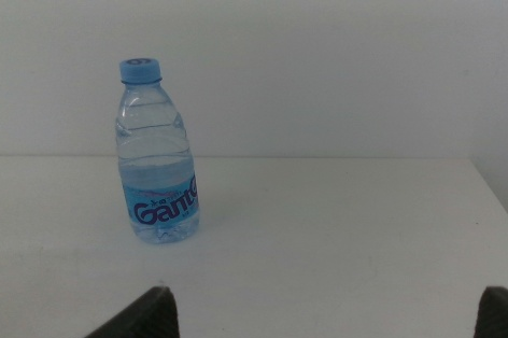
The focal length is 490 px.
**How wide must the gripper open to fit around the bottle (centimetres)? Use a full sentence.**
The width of the bottle is 6.1 centimeters.

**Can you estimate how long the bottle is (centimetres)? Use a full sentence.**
Along its longest axis, the bottle measures 16.4 centimeters.

